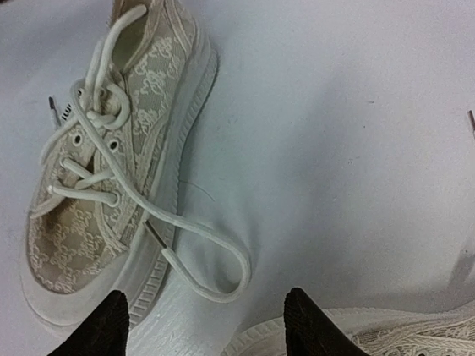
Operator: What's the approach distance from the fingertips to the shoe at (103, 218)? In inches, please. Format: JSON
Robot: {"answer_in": 2.1}
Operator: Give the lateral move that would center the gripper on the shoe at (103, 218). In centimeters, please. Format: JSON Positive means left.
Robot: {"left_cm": 5.7}
